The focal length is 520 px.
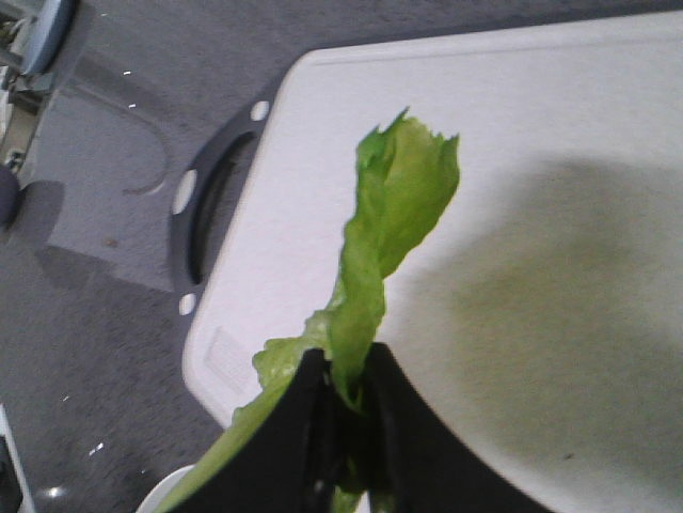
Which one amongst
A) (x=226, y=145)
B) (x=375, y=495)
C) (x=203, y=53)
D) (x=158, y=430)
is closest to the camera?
(x=375, y=495)

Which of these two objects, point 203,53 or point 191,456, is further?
point 203,53

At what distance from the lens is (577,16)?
0.692ft

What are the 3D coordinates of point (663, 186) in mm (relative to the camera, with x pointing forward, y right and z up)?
(168, 103, 18)

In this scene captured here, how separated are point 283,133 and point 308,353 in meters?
0.252

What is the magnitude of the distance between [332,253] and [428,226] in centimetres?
14.6

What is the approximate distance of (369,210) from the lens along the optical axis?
115 mm

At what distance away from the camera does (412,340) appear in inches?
8.67

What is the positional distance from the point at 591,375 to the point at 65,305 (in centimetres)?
52.6

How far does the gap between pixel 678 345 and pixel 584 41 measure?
0.390 feet

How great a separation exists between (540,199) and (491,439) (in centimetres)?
8.9

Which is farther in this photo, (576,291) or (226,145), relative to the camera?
(226,145)

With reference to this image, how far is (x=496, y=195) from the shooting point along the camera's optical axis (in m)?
0.212

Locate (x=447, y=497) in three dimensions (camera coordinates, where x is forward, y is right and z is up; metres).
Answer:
(0.062, 0.013, -0.030)

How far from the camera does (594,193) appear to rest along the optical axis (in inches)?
7.23

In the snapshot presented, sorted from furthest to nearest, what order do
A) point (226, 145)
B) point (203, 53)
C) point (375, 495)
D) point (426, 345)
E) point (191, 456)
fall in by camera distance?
point (203, 53) > point (226, 145) > point (191, 456) > point (426, 345) > point (375, 495)

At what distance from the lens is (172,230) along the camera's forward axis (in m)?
0.388

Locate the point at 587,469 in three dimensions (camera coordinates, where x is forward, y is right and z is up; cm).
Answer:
(16.0, 7.5, -6.8)

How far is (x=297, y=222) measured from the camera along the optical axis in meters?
0.302

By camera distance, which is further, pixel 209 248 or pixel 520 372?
pixel 209 248

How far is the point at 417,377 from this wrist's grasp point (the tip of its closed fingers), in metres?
0.103

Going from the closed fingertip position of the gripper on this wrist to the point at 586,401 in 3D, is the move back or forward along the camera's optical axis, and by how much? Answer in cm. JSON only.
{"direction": "forward", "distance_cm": 4.9}

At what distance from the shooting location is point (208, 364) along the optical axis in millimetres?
322

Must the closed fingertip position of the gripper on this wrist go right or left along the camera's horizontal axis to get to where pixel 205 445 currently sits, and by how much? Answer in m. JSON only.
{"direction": "left", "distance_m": 0.081}

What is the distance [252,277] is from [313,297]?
5.9 centimetres

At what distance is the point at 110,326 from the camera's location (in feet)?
1.489

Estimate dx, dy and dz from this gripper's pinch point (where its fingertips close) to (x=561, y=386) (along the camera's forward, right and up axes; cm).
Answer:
(5.5, 7.0, -1.4)
